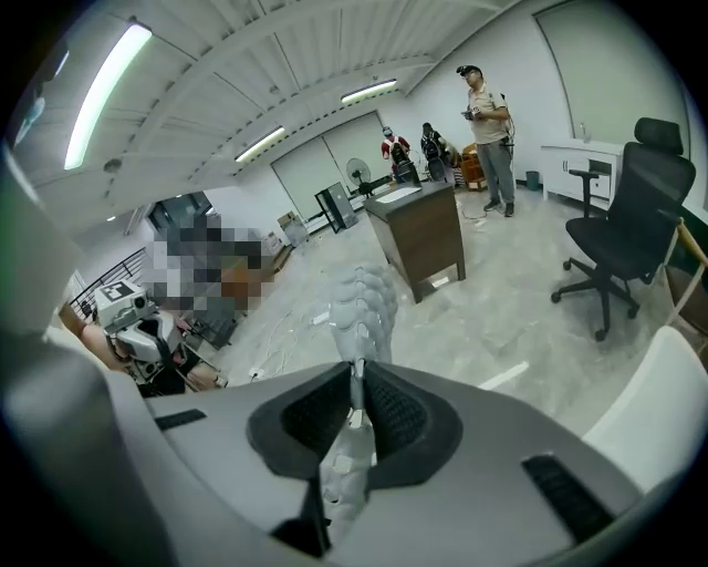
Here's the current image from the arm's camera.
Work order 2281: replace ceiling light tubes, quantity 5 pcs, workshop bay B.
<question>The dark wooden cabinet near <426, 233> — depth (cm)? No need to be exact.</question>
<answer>The dark wooden cabinet near <426, 233> is at a depth of 98 cm.</answer>
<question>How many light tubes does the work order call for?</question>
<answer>5 pcs</answer>
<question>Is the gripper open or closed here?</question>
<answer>Can't tell for sure; the pale segmented parts don't show a clear jaw state.</answer>
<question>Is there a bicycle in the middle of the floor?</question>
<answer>No.</answer>
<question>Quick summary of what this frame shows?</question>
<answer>A fisheye view of a white room with a light grey floor, showing a desk, an office chair, a few people in the background and pale robot hardware up close.</answer>
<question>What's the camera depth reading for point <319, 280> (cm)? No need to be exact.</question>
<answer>The z-distance from the camera to point <319, 280> is 237 cm.</answer>
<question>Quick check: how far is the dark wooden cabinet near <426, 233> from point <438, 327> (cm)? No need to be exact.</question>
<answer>The distance from the dark wooden cabinet near <426, 233> to point <438, 327> is 62 cm.</answer>
